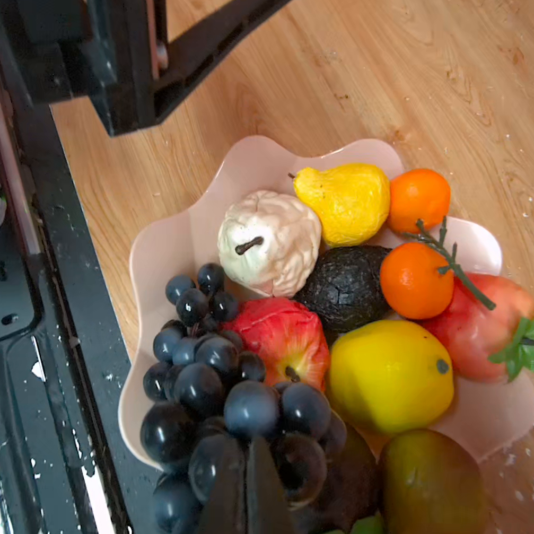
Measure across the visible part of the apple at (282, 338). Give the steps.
Actual span ~ 6.4 cm
Edges: (252, 301), (324, 389)
Apparent span = sqrt((324 - 252)**2 + (389 - 301)**2) = 114 px
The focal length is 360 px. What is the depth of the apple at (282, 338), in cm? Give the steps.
Depth = focal length * actual span / apparent span = 360 * 6.4 / 114 = 20.2 cm
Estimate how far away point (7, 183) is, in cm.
29.4
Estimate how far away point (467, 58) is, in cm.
37.6
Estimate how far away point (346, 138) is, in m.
0.335
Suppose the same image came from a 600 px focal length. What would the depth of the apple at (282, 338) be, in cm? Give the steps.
Depth = focal length * actual span / apparent span = 600 * 6.4 / 114 = 33.7 cm
